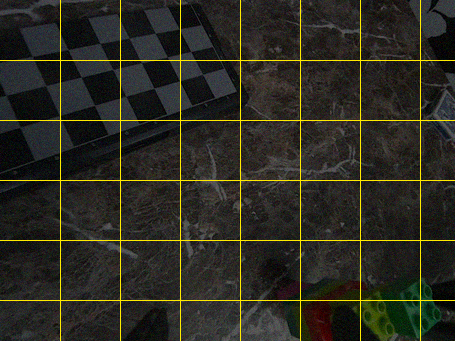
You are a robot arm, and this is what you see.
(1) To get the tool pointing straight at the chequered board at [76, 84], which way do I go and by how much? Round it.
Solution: Left: 7 in; up: 2 in.
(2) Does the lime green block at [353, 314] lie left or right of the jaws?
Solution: Right.
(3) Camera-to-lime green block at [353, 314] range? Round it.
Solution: 3 in.
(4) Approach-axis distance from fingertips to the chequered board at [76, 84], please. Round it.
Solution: 8 in.
